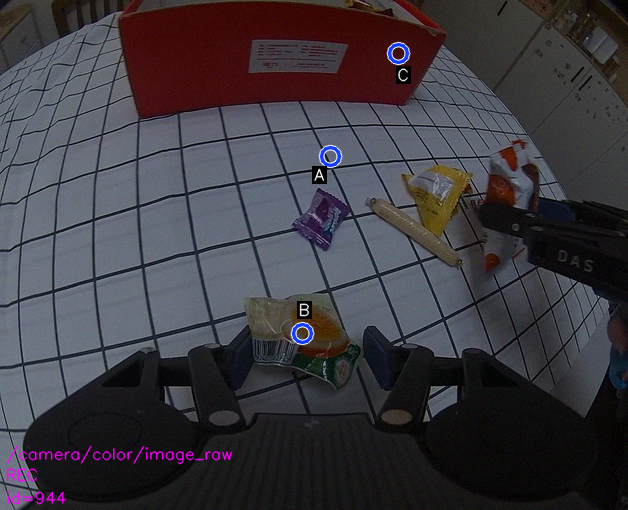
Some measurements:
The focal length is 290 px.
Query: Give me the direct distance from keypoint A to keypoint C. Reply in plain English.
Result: The vector from keypoint A to keypoint C has a length of 12.1 cm.
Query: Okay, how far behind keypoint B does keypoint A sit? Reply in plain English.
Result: The additional distance from the camera to keypoint A, beyond keypoint B, is 9.9 cm.
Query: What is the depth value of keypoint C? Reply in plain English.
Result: The distance between the lens and keypoint C is 20.6 cm.
